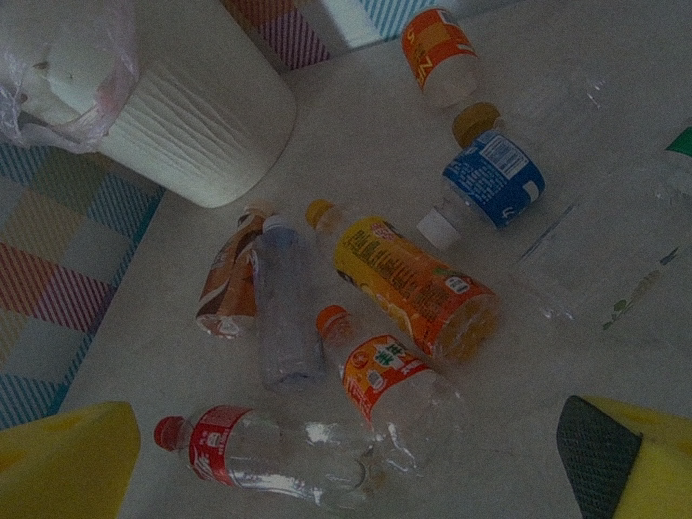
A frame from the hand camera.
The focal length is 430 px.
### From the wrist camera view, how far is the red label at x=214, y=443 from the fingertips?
28.3 cm.

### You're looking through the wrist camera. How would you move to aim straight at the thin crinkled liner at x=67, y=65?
23.2 cm to the left; 6.4 cm up.

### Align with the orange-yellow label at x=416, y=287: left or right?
Right.

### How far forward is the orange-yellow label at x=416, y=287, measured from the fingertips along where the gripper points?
18.4 cm.

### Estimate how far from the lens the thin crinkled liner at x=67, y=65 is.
35.3 cm.

